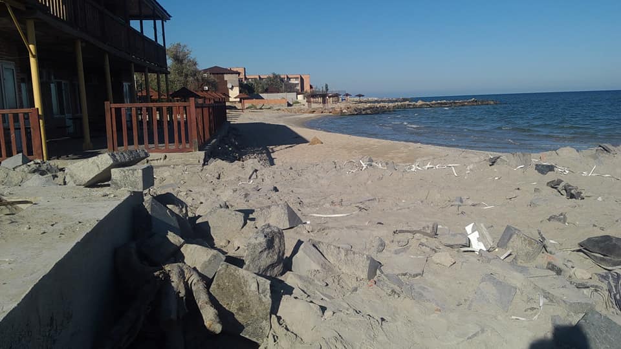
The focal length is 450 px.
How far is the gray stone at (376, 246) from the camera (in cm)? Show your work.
Edge pixels: (367, 245), (386, 245)
Actual size ≈ 22.5 cm
Size in pixels = 386 - 367 = 19 px
Distance from the camera = focal length · actual size / size in pixels = 450 · 22.5 / 19 = 532.9 cm
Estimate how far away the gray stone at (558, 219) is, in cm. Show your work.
Edge pixels: (547, 218), (566, 222)
Actual size ≈ 28.0 cm
Size in pixels = √((566 - 547)² + (222 - 218)²) = 19 px
Distance from the camera = focal length · actual size / size in pixels = 450 · 28.0 / 19 = 663.2 cm
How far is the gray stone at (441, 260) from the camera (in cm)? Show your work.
Edge pixels: (432, 255), (455, 262)
Actual size ≈ 26.7 cm
Size in pixels = √((455 - 432)² + (262 - 255)²) = 24 px
Distance from the camera = focal length · actual size / size in pixels = 450 · 26.7 / 24 = 500.6 cm
